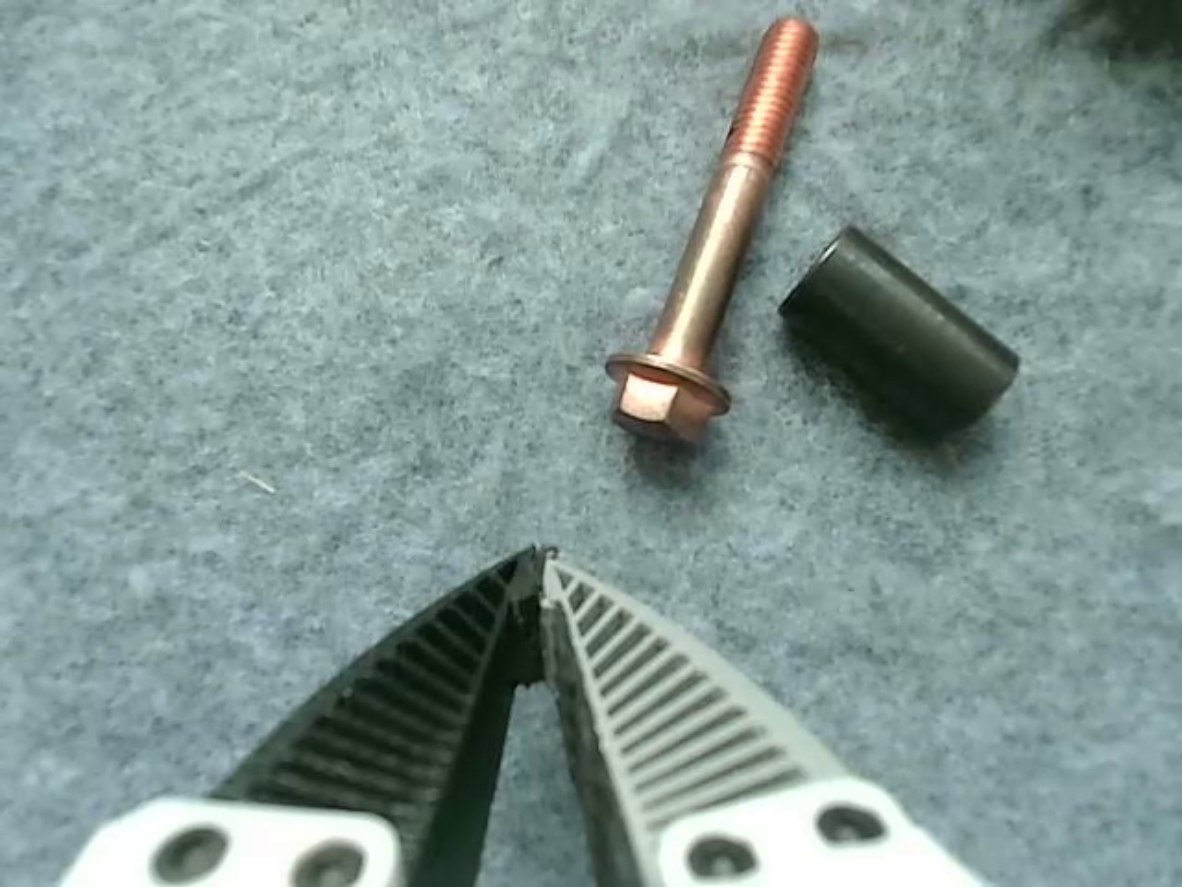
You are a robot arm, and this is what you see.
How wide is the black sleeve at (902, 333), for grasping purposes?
1.8 centimeters.

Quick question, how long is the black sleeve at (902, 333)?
3.4 centimeters.

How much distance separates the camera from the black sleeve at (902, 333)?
12.7 centimeters.

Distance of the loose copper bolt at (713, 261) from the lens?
13.4 centimeters.

